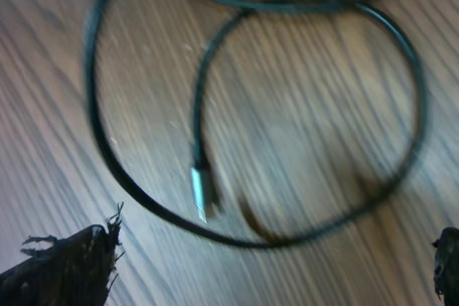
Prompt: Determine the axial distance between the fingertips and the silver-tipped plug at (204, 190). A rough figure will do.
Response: 0.08 meters.

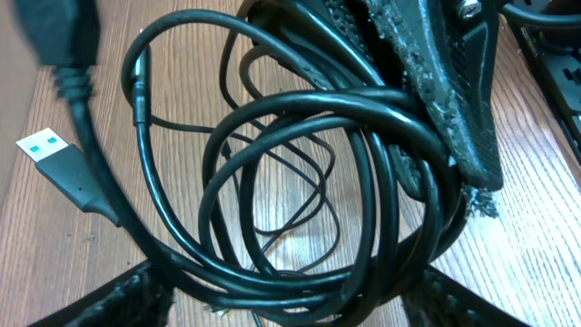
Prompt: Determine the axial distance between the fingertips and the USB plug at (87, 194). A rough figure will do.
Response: 0.02 meters.

